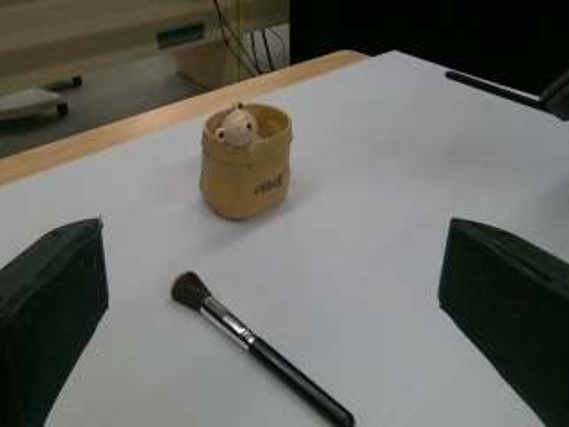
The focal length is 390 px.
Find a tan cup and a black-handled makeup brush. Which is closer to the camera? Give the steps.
Tan cup: pixel (244, 169), depth ≈ 31.5 cm
Black-handled makeup brush: pixel (256, 344), depth ≈ 24.8 cm
Compare the depths: 24.8 < 31.5
Closer: black-handled makeup brush
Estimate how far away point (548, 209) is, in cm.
35.1
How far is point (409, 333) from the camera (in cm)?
26.0
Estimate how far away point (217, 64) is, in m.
1.87
